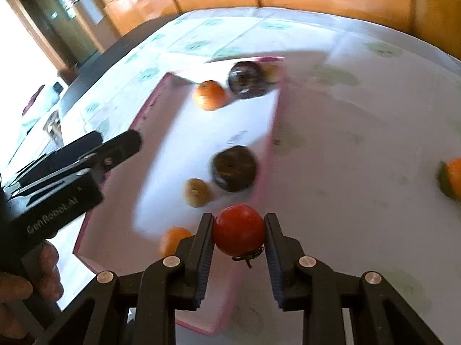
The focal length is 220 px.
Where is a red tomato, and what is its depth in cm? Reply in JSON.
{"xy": [239, 230], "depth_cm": 10.3}
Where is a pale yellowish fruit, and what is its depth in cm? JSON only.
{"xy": [198, 192], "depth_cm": 19.0}
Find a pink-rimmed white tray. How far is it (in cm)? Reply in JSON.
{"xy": [195, 140], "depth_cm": 25.6}
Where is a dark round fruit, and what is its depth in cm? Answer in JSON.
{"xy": [246, 78], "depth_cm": 24.3}
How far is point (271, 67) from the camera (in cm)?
26.1
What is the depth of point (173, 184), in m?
0.231
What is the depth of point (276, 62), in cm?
26.0
